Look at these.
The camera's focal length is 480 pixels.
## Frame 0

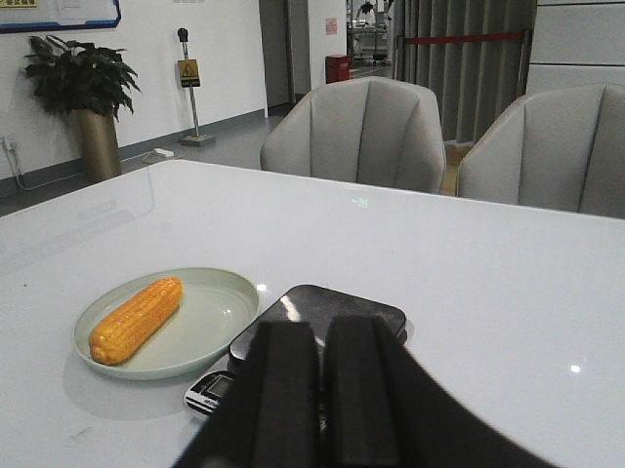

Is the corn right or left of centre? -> left
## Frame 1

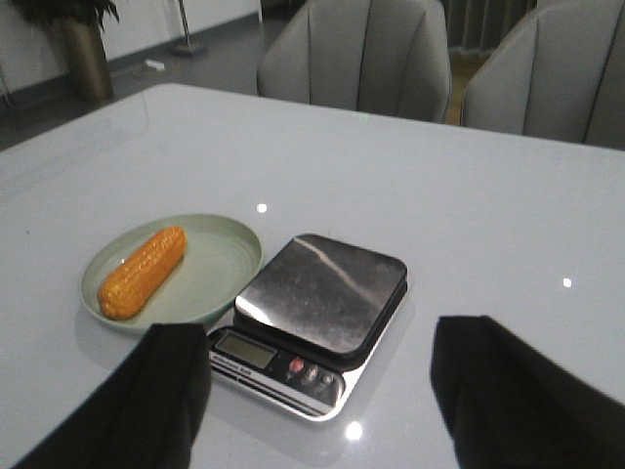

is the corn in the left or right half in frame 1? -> left
